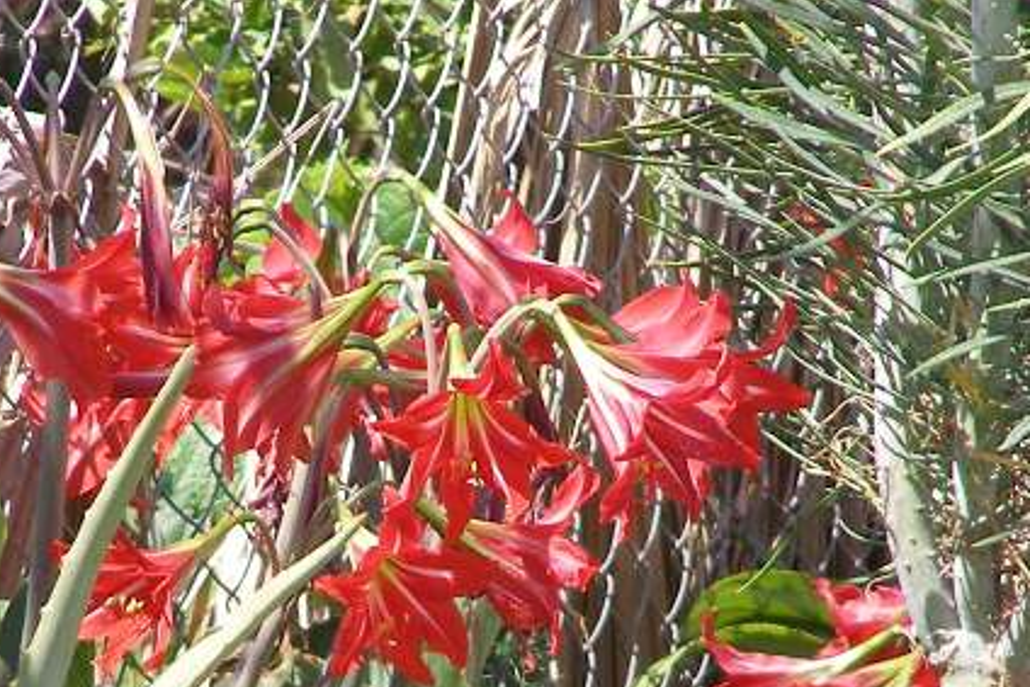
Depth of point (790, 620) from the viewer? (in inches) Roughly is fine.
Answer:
About 109 inches.
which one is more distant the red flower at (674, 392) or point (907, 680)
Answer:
The more distant is point (907, 680).
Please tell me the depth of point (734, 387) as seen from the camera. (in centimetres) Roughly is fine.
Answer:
It's roughly 196 centimetres from the lens.
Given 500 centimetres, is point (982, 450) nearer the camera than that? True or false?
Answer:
True.
